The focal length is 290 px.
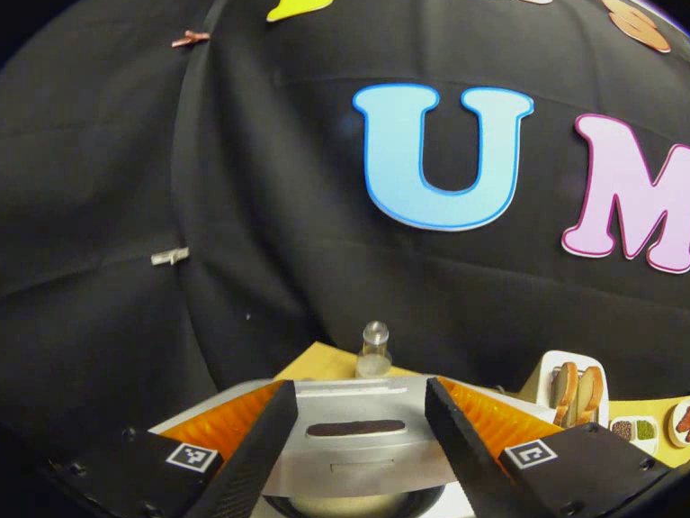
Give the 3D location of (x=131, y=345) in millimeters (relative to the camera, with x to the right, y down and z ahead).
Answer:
(-589, 268, 598)

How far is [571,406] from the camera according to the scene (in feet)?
0.78

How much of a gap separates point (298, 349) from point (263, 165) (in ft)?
1.84

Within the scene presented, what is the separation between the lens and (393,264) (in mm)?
573

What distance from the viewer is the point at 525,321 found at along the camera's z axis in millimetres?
491

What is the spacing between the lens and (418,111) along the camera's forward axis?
0.44 meters

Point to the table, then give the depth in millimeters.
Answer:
[316, 366], 608 millimeters

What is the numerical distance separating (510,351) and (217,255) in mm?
780

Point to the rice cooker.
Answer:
(361,507)

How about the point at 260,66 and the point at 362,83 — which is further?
the point at 260,66

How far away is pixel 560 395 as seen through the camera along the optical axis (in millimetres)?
253

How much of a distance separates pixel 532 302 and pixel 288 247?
545 mm

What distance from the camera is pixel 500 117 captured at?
1.276ft

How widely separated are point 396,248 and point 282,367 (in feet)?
1.90

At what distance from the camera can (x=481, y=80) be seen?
0.37 metres

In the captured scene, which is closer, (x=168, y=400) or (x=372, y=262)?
(x=372, y=262)

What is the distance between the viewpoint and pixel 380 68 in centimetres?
43.6

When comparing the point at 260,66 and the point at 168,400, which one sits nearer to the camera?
the point at 260,66

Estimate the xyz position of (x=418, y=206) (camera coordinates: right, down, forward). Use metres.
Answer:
(0.136, -0.110, 0.511)

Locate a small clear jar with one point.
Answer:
[373, 349]
